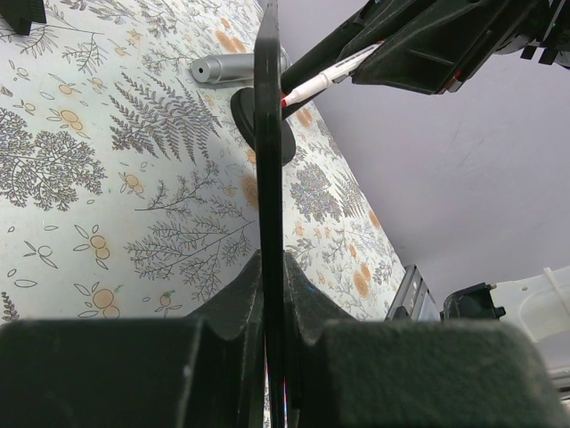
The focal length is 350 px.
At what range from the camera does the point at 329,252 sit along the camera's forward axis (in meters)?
0.472

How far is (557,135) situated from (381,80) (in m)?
0.552

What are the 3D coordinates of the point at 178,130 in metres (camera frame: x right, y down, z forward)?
(-0.095, -0.083, 0.333)

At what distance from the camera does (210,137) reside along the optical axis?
37.1cm

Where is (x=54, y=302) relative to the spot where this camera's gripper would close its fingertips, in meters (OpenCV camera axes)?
(-0.118, 0.028, 0.036)

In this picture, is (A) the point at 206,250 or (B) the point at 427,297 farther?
(B) the point at 427,297

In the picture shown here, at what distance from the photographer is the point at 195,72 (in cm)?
39.4

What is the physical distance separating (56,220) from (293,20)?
717mm

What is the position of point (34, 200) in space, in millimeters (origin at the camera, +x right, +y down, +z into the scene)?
(-141, -10, 200)

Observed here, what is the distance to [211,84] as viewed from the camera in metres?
0.422

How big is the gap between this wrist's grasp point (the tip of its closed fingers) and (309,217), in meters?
0.324

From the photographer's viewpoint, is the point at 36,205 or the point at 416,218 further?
the point at 416,218

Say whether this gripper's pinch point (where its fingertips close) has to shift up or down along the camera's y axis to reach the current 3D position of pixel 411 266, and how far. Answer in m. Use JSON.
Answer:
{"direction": "down", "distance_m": 0.087}

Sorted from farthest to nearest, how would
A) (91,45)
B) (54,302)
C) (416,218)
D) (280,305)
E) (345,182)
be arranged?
1. (416,218)
2. (345,182)
3. (91,45)
4. (54,302)
5. (280,305)

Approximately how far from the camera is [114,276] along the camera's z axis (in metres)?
0.218

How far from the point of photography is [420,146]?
0.691 metres

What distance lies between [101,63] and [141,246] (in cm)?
16.6

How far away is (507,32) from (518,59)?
47.3 centimetres

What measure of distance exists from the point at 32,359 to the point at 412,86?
262 millimetres

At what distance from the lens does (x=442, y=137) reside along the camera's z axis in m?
0.671

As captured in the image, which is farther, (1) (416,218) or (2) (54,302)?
(1) (416,218)

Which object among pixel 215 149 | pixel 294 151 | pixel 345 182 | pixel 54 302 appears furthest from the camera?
pixel 345 182

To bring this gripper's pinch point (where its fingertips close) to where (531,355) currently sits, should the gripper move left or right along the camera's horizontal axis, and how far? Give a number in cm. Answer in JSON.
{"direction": "right", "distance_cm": 2.4}

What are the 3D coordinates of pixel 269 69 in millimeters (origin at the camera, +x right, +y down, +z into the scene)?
(-2, -32, 74)

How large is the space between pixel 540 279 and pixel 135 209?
440 millimetres

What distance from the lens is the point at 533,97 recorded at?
59.3 cm

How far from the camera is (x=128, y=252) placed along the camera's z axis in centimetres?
23.3
